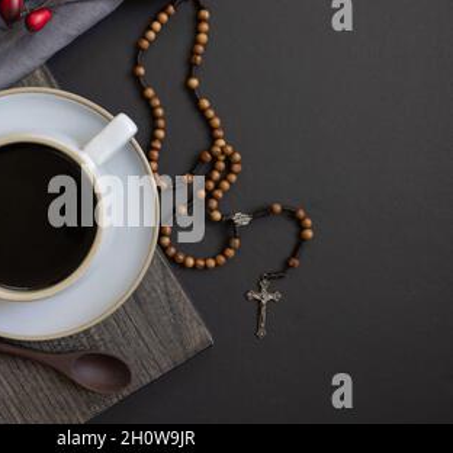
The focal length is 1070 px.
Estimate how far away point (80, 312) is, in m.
0.641
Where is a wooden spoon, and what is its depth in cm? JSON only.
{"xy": [66, 363], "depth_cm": 65.7}
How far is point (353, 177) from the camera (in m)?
0.699
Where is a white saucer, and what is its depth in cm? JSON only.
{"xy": [103, 266], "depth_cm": 63.9}
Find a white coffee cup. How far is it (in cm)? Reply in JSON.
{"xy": [58, 143], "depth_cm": 59.8}
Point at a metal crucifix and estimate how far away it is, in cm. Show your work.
Pixel: (263, 304)
Endpoints: (260, 337), (264, 279)
Apparent span = √((264 − 260)² + (337 − 279)²) = 58 px
Real span ≈ 3.8 cm
Distance = focal length × real span / apparent span = 1070 × 3.8 / 58 = 70.1 cm
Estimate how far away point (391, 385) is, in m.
0.713
